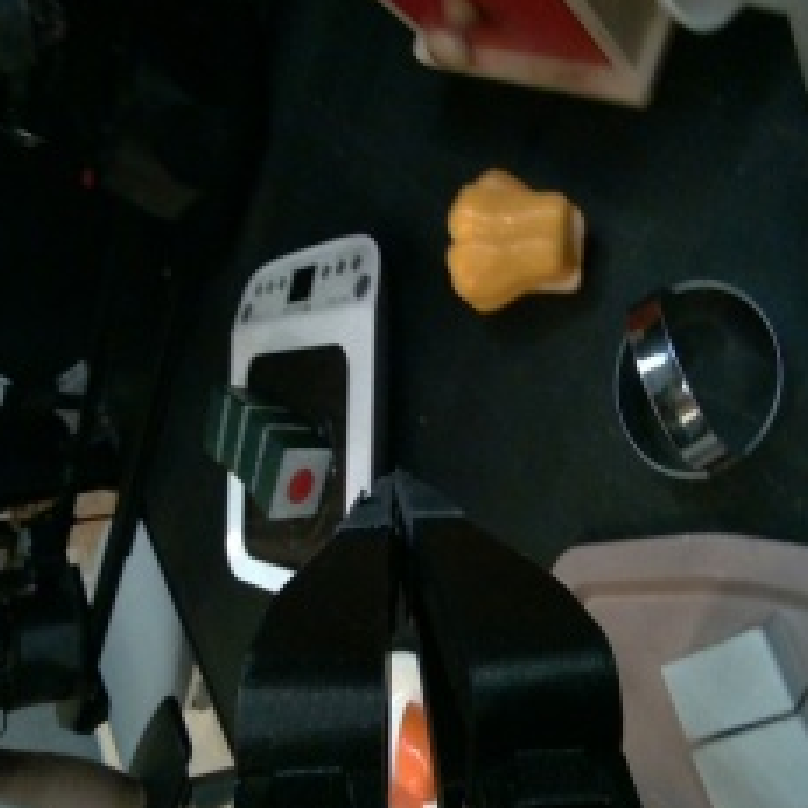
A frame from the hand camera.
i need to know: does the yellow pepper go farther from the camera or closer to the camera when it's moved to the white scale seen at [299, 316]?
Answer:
Farther.
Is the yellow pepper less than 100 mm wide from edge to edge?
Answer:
Yes.
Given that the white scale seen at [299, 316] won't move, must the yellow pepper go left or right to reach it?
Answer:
Left.
